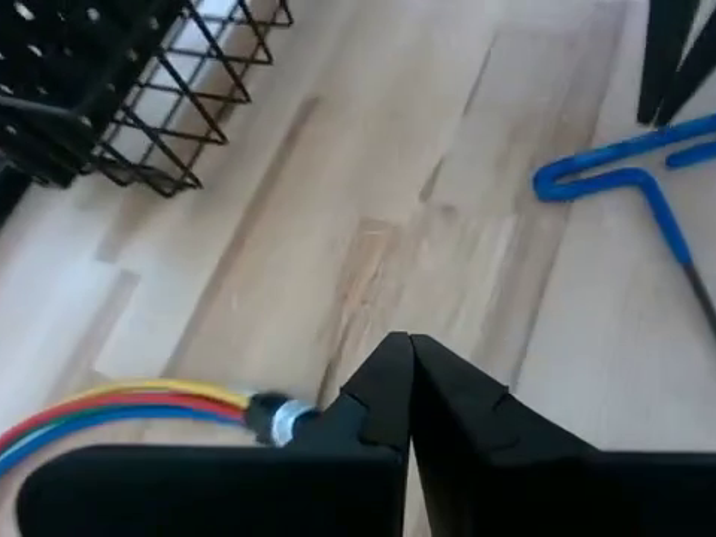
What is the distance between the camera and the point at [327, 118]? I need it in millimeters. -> 254 mm
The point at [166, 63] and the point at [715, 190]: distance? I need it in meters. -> 0.278 m
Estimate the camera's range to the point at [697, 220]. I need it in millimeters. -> 167 mm
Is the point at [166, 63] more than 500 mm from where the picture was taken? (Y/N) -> N
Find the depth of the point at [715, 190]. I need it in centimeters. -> 17.0 cm
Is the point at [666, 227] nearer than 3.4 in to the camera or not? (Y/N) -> N
